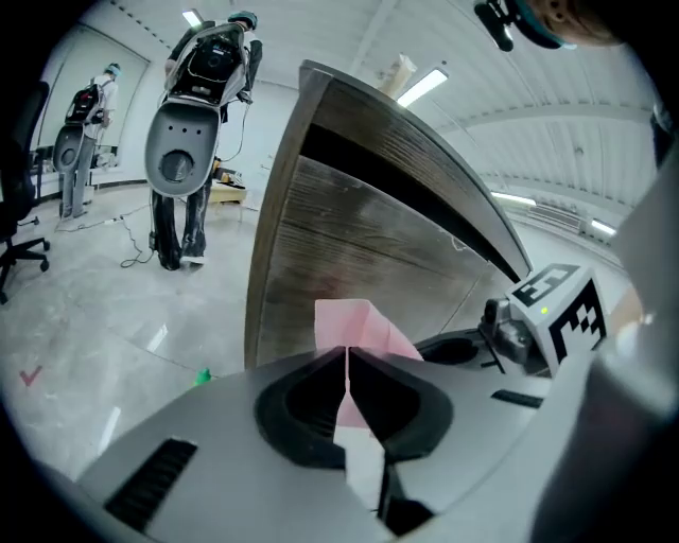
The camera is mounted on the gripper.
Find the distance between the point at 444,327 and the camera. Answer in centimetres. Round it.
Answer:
~32 centimeters.
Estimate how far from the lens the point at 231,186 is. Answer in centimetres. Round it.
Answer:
~159 centimeters.
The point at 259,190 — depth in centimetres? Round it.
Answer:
~281 centimeters.
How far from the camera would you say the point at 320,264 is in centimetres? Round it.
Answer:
~17 centimeters.
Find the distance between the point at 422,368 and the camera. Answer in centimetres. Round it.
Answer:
~7 centimeters.
